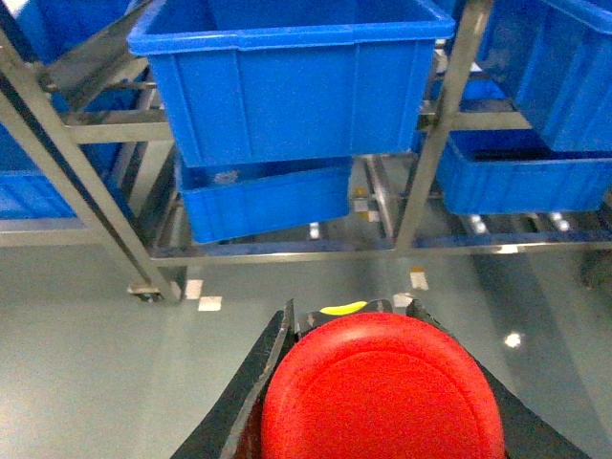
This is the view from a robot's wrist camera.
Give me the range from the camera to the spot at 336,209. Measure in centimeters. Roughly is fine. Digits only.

101

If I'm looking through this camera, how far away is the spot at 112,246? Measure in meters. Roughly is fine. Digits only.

0.92

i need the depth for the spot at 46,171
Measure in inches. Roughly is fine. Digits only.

28

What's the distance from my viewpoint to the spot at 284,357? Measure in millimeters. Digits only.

76

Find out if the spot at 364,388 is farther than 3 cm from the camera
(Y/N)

Y

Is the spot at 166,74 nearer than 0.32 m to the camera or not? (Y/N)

N

